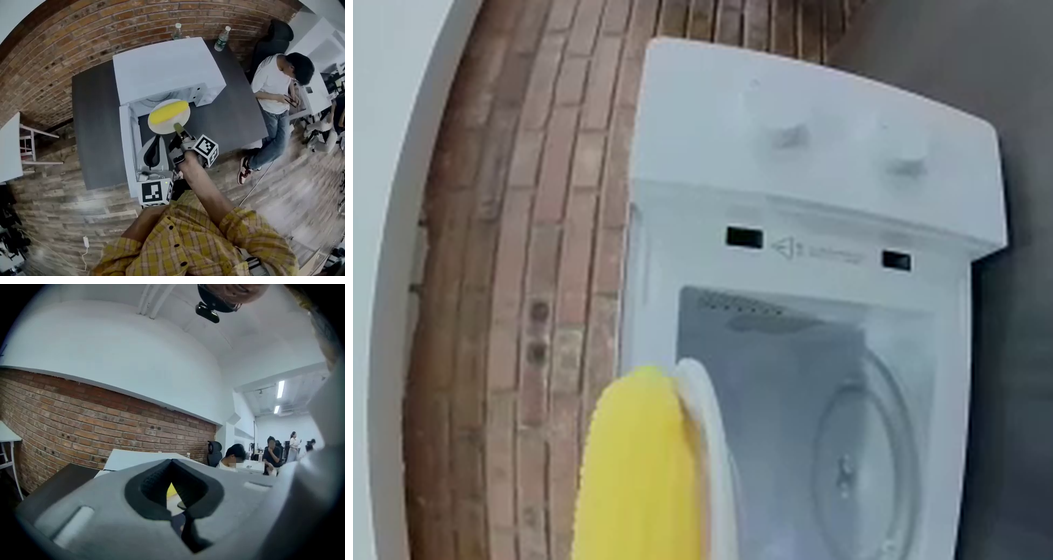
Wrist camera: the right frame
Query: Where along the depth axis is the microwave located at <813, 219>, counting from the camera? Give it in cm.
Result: 24.0 centimetres
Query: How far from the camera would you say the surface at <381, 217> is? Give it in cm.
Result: 57.7 centimetres
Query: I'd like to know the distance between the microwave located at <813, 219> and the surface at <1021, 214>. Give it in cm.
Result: 14.9 centimetres
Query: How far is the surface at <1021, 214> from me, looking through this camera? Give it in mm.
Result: 240 millimetres
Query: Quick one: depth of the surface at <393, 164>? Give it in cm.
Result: 59.7 centimetres
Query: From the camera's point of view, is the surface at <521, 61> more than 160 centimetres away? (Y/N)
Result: N
